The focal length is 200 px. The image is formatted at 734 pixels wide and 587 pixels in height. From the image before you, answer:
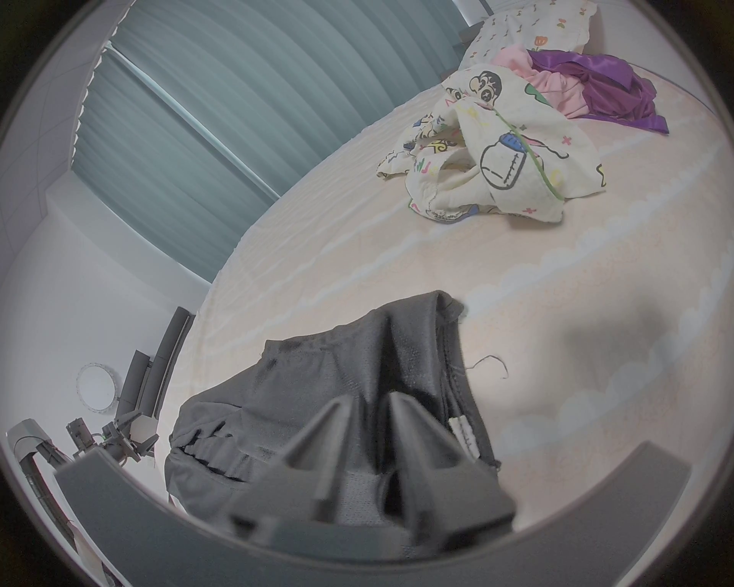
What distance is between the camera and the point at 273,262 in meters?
0.393

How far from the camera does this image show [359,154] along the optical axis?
505mm

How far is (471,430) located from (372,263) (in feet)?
0.501

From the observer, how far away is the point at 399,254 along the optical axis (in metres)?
0.173

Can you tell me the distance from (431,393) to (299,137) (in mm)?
1540

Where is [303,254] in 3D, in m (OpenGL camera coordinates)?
(-0.102, 0.064, -0.310)

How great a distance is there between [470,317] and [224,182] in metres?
1.838

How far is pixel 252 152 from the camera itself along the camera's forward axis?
3.587ft

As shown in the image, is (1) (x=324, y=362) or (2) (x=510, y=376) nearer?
(2) (x=510, y=376)

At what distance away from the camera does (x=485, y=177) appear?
8.8cm

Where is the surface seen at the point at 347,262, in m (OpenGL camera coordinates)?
(-0.021, 0.035, -0.216)

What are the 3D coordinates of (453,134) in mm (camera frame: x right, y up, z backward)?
(67, 123, -120)

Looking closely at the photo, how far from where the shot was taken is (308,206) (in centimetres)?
47.2

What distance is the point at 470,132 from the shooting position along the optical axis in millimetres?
86

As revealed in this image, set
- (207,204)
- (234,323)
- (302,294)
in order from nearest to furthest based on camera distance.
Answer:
(302,294)
(234,323)
(207,204)

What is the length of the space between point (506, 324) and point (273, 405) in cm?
20.3

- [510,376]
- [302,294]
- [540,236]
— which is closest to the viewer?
[510,376]

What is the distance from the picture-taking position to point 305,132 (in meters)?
1.046

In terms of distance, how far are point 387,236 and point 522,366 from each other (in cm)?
16.1

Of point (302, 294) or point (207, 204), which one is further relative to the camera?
point (207, 204)

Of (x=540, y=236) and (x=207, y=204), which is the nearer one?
(x=540, y=236)

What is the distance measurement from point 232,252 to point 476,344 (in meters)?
2.206

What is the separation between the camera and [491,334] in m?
0.097
